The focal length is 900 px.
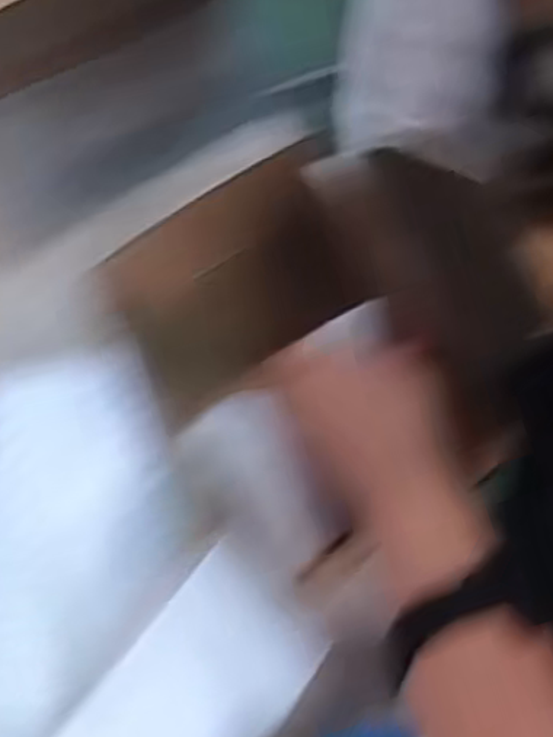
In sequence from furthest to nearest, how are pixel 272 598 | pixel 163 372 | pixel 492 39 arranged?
pixel 163 372 > pixel 272 598 > pixel 492 39

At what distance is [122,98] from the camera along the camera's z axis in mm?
606

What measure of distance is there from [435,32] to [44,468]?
1.145ft

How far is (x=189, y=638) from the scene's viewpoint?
49.7 cm

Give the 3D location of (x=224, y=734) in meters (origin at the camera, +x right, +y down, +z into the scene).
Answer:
(-0.027, 0.196, 0.497)

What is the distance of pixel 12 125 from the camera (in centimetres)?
59.5

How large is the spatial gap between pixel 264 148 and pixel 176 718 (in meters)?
0.346

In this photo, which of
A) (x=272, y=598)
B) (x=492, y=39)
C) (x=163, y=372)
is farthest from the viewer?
(x=163, y=372)

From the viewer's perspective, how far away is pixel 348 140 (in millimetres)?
325

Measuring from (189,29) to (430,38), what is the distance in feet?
1.076

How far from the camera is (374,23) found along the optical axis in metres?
0.319

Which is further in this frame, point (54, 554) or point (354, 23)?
point (54, 554)

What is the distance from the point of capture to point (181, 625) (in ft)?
1.626

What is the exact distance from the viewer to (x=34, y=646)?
0.526 meters

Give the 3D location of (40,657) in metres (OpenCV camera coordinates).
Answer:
(-0.133, 0.162, 0.523)

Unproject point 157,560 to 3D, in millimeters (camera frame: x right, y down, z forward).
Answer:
(-68, 111, 532)

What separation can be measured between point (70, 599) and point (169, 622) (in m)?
0.071

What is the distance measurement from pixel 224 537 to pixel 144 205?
227mm

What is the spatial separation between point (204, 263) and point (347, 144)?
258mm

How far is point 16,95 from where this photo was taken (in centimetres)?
59.5

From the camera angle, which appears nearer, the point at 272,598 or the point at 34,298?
the point at 272,598

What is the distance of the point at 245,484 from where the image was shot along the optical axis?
50.5 centimetres
